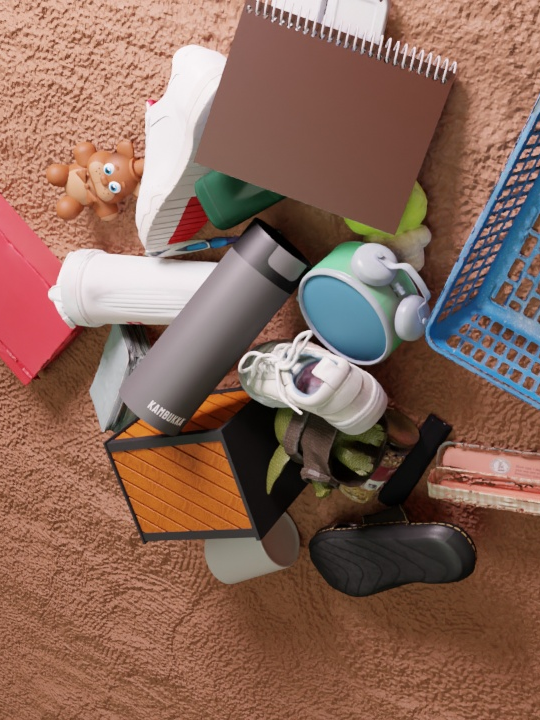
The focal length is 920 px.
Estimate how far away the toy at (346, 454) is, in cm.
101.5
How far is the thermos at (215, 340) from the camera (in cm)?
99.2
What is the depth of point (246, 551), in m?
1.147
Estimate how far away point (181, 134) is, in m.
0.957
